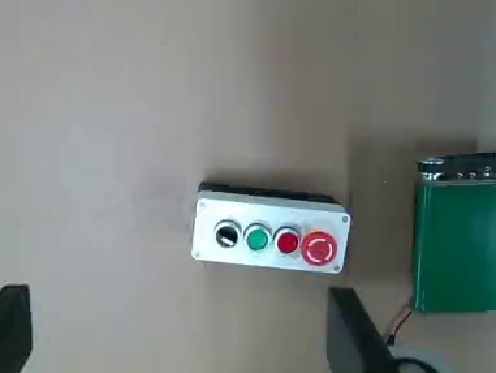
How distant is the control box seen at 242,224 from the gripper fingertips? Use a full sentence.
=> The distance from the fingertips to the control box seen at 242,224 is 40.4 centimetres.
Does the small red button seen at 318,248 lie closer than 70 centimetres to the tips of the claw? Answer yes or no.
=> Yes.
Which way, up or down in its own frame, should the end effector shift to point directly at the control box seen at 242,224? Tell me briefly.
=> It's down in the gripper's frame.
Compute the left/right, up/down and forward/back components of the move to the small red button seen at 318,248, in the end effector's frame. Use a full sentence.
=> It's 11.9 centimetres to the right, 12.3 centimetres down and 37.5 centimetres forward in the gripper's frame.
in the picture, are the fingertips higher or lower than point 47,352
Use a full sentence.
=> The fingertips are higher in the picture.
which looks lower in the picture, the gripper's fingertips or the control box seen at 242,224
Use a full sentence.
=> In the picture, the gripper's fingertips appear lower than the control box seen at 242,224.
